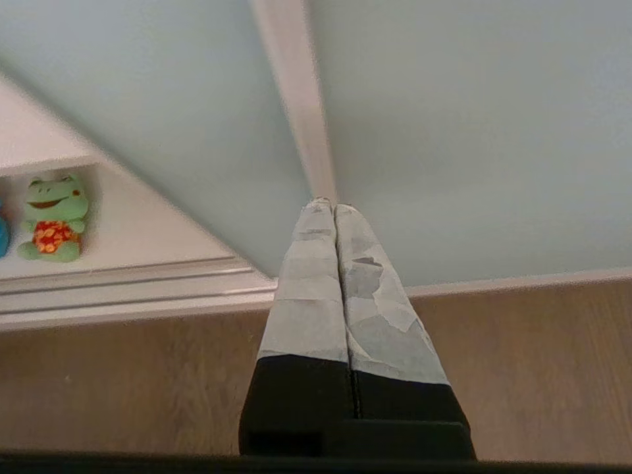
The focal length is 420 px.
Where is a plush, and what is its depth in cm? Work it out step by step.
Pixel: (56, 203)
Edges: (49, 261), (60, 179)
Size in pixels = sqrt((60 - 49)^2 + (261 - 179)^2) = 83 px
Actual size ≈ 17.3 cm
Distance from the camera = focal length * actual size / size in pixels = 420 * 17.3 / 83 = 87.5 cm
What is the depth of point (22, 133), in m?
0.425
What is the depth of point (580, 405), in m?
0.810
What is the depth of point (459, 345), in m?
0.864
